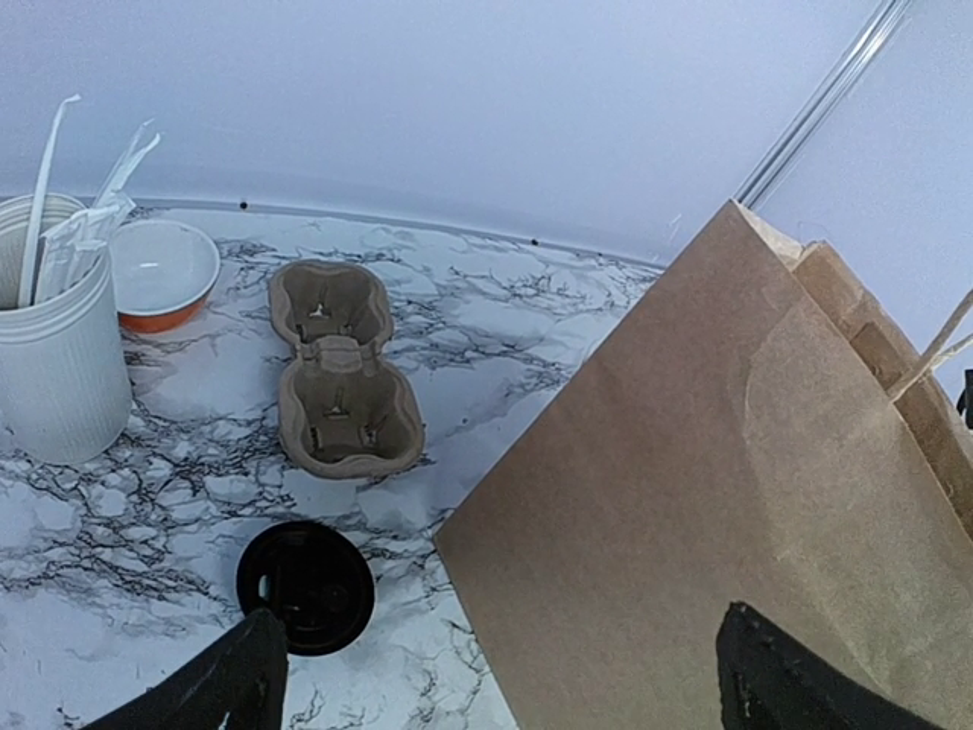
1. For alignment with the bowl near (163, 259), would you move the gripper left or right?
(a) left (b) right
(a) left
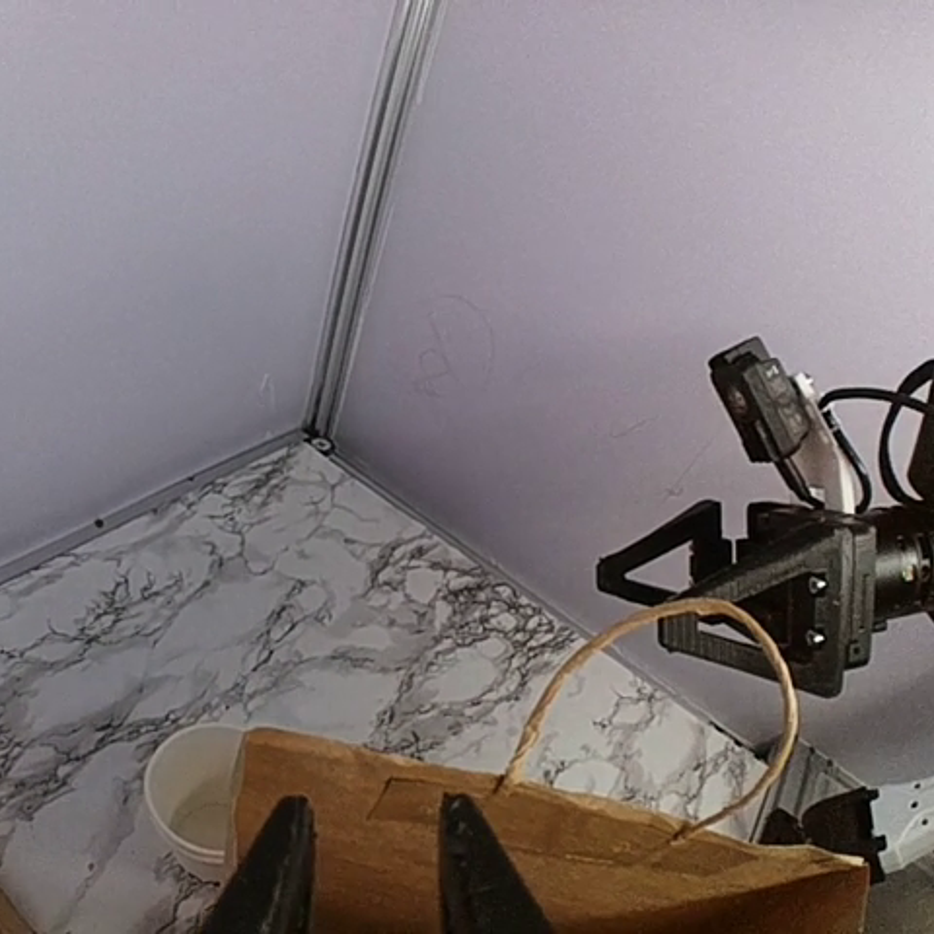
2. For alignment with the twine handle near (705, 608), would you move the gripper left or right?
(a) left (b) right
(b) right
